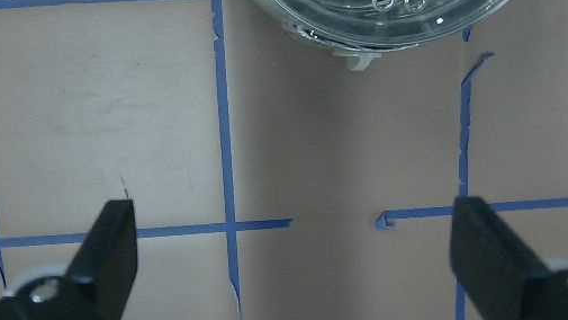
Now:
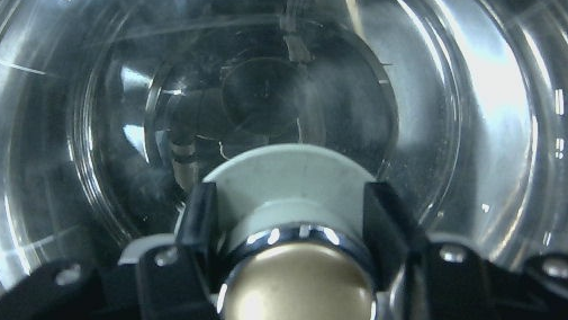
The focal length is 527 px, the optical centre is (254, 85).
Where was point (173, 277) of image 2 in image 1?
on the gripper
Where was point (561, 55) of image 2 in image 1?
out of view
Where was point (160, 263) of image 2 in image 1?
on the gripper
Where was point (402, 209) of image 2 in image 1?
on the gripper
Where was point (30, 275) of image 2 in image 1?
on the gripper
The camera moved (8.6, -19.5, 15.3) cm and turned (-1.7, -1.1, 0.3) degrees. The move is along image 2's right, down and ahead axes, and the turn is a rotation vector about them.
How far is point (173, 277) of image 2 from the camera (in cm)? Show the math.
Match in image 1: it moves with the camera, so can't triangulate
Depth: about 10.0 cm
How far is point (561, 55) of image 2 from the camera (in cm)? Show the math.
Match in image 1: out of view, so can't triangulate
Depth: about 19.3 cm
